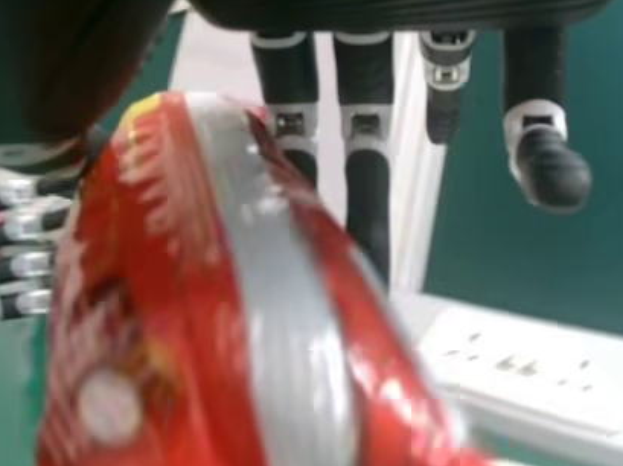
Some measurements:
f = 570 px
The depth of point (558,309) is 54.4 cm.
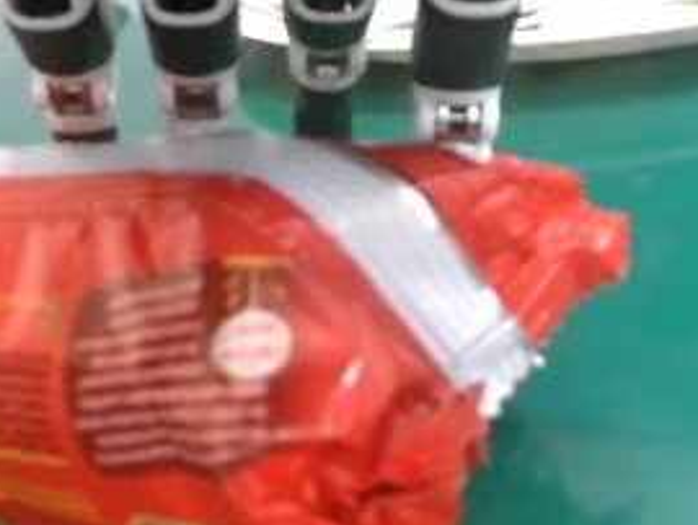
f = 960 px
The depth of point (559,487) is 12.6 cm.
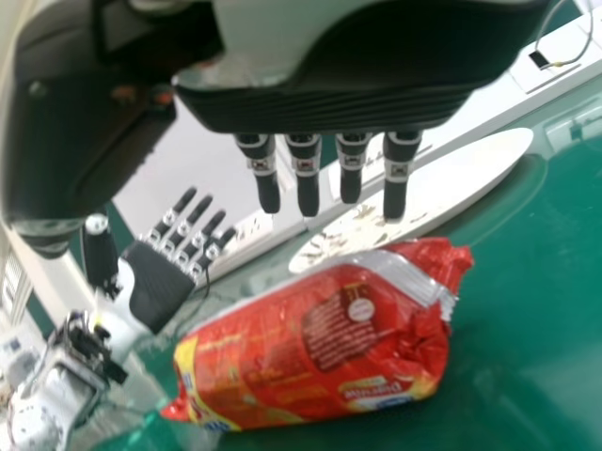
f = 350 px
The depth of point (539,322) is 10.9 cm.
